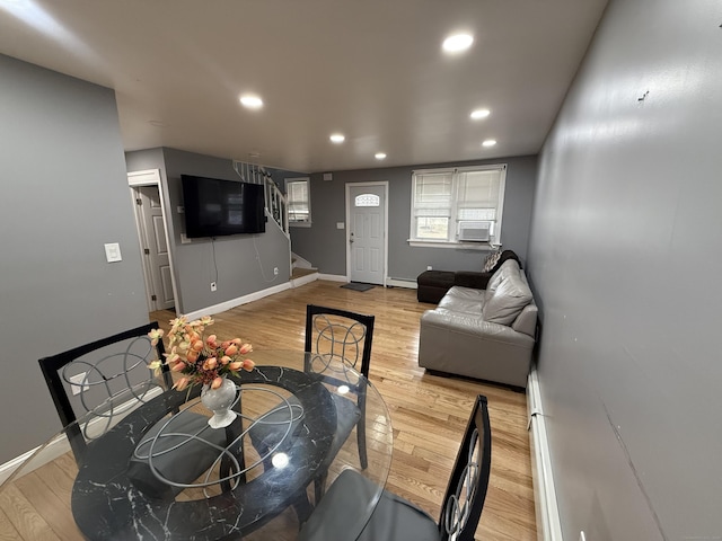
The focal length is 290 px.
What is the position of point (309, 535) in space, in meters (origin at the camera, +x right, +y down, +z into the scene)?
(-0.17, 0.86, 0.94)

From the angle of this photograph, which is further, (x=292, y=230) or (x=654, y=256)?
(x=292, y=230)

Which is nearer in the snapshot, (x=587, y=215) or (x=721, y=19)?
(x=721, y=19)

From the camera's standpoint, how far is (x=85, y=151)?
191 cm

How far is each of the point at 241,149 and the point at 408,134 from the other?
222 centimetres

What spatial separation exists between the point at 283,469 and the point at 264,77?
7.04 feet

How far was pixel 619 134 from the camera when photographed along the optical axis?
984 mm

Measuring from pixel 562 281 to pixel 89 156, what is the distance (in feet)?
10.3

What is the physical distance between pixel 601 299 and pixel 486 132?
2.70 m

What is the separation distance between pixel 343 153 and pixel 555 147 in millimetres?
2673

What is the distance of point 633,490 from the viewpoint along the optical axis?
0.71 metres

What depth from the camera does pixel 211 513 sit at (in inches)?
35.1

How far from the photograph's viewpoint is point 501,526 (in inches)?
56.7

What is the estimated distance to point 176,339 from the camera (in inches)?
43.1

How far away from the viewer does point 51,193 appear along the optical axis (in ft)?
5.84

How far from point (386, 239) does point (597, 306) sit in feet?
15.7

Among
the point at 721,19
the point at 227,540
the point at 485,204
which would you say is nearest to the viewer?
the point at 721,19

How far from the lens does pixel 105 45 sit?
59.6 inches

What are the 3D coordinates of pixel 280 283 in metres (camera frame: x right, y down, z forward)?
(-1.56, 0.25, 5.65)

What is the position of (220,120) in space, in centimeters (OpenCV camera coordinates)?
(-128, -138, 266)

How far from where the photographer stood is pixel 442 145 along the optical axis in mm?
3766

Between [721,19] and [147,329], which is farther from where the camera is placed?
[147,329]

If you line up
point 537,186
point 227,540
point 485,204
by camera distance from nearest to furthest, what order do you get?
1. point 227,540
2. point 537,186
3. point 485,204
